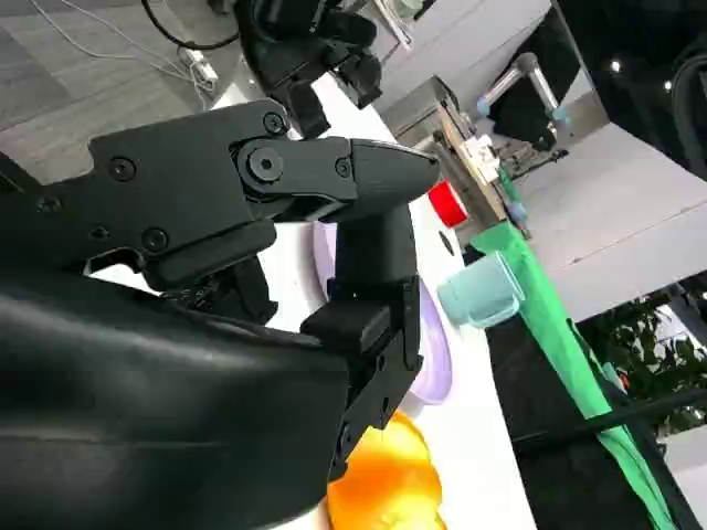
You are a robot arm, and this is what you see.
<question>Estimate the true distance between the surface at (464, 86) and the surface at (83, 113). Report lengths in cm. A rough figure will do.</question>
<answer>Close to 240 centimeters.</answer>
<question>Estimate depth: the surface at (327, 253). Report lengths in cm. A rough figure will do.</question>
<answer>Around 32 centimeters.</answer>
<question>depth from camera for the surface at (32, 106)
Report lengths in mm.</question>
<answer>Maybe 1047 millimeters.</answer>
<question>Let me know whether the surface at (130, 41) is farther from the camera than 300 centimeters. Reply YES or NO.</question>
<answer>NO</answer>
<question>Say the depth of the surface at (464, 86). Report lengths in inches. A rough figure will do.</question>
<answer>About 114 inches from the camera.</answer>
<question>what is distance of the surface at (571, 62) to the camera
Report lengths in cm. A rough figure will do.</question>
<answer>It's about 263 centimeters away.</answer>
